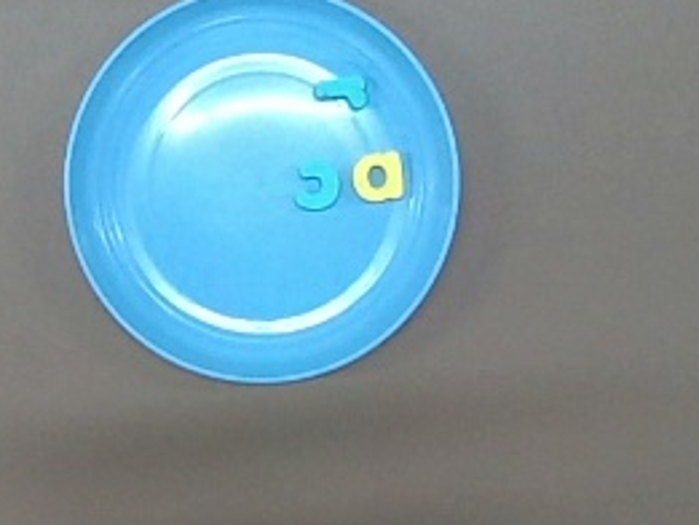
From this vantage point, how far off is the blue plate at (x=196, y=229) (metres)? Digits only.
0.54
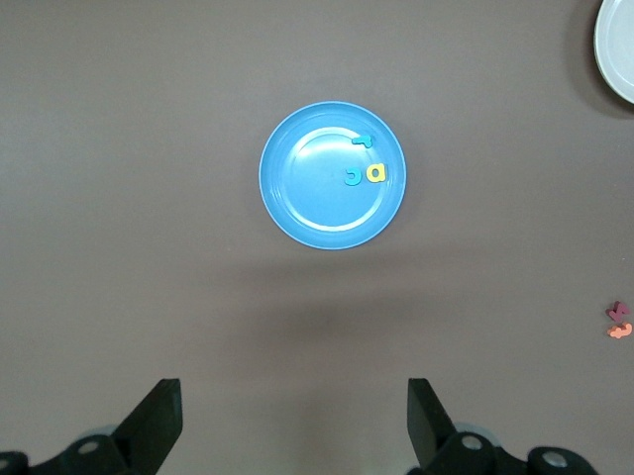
From this vantage point, how far off is the blue plate at (x=312, y=202) (metres)? Digits only.
0.54
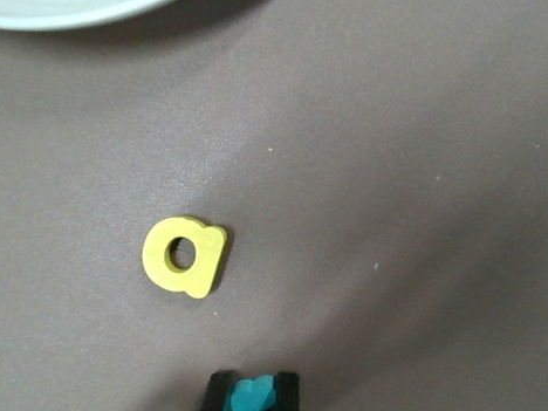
From this vantage point, how far off is point (x=68, y=164) (metres)? Digits only.
0.16
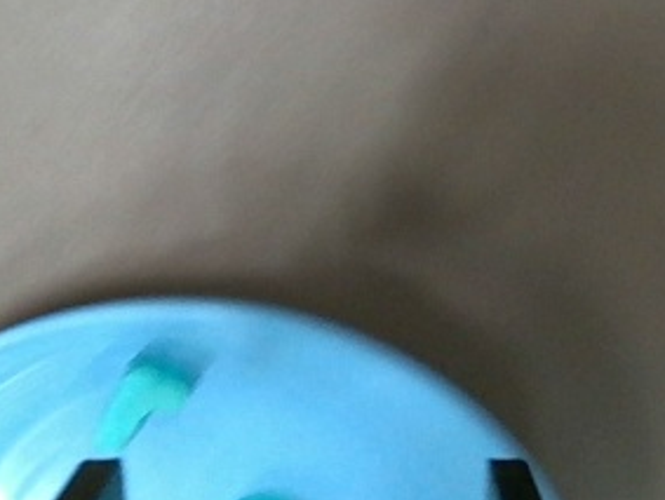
From this vantage point, how far off is the blue plate at (x=379, y=404) (metres)? Digits only.
0.22
